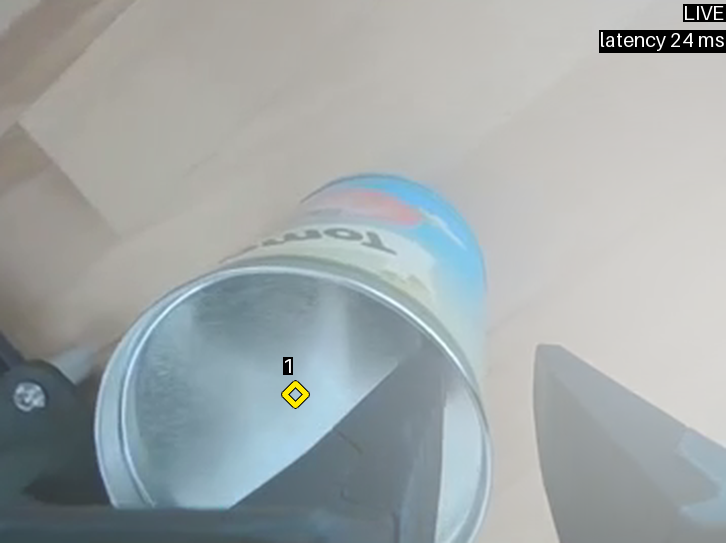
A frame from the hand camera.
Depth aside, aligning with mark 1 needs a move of four centimetres left and two centimetres down.
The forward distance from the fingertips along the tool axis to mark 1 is two centimetres.
